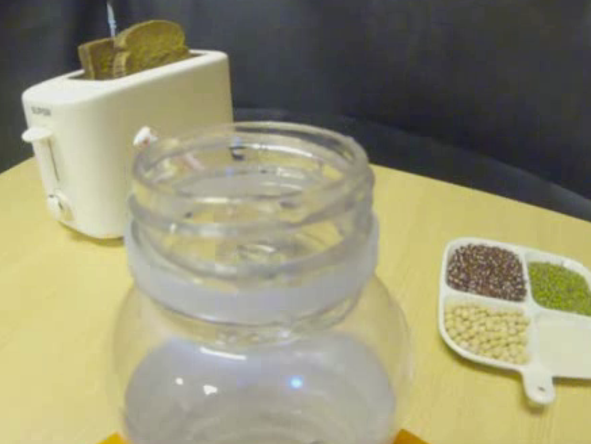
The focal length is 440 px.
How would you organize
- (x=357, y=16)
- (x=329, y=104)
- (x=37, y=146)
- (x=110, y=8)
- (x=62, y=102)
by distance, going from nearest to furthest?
(x=62, y=102)
(x=37, y=146)
(x=357, y=16)
(x=329, y=104)
(x=110, y=8)

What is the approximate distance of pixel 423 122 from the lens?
643 mm

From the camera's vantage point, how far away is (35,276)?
37.1 cm

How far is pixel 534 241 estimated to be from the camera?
0.383 meters

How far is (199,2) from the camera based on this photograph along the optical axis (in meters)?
0.730

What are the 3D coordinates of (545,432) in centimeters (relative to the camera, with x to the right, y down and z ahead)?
(16.1, 14.7, 21.7)

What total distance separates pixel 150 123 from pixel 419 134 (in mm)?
418

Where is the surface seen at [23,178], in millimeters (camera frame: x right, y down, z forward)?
(-390, -80, 554)

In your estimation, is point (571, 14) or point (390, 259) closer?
point (390, 259)

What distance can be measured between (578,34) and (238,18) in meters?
0.555

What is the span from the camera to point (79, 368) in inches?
11.02

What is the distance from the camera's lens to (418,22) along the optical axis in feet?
1.847

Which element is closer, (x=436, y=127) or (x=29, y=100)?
(x=29, y=100)

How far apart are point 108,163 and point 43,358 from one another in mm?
211

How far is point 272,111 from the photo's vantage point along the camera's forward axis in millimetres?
789

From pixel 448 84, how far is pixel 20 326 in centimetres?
62.5

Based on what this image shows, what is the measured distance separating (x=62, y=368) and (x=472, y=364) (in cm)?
29.3

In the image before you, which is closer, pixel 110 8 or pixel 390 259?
pixel 390 259

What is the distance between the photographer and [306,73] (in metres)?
0.709

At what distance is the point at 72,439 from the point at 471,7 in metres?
0.691

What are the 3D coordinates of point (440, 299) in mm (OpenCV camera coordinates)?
(109, 65, 314)

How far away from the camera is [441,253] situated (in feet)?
1.218

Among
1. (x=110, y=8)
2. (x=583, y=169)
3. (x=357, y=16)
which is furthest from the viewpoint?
(x=110, y=8)
